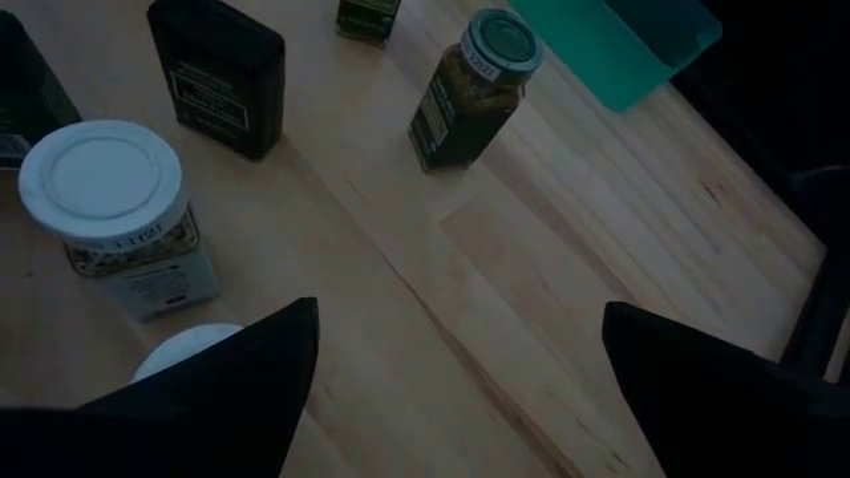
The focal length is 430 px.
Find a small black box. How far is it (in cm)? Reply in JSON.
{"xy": [219, 51], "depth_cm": 20.2}
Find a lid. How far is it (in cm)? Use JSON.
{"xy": [101, 173], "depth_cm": 14.0}
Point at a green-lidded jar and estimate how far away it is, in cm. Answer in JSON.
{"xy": [488, 65], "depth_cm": 22.6}
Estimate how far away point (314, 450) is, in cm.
22.4
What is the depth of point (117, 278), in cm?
16.3
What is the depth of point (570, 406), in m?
0.281
